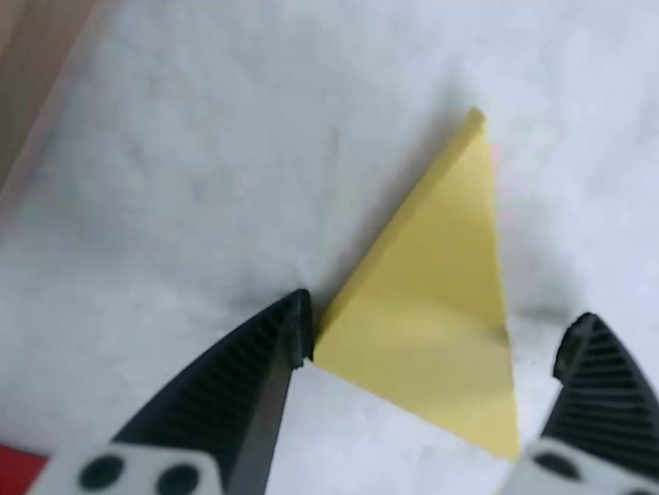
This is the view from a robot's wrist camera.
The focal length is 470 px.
In this picture, how far from the camera is the yellow triangle at (446, 247)? Reply in plain English.
The camera is 10.3 cm from the yellow triangle at (446, 247).

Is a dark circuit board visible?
No

